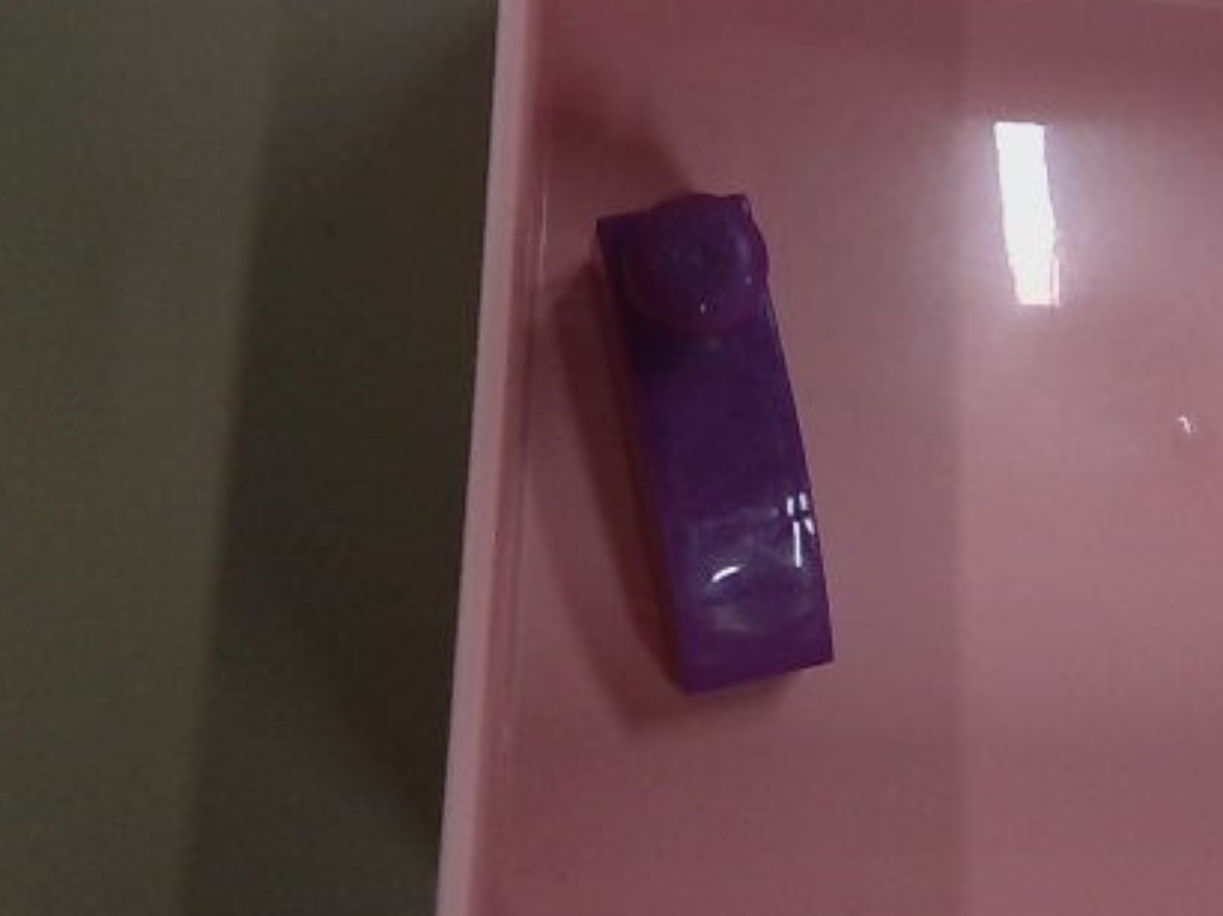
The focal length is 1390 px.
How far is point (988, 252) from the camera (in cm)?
32.5
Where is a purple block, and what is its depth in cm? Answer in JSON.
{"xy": [684, 261], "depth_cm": 25.6}
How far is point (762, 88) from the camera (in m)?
0.324
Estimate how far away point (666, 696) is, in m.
0.292
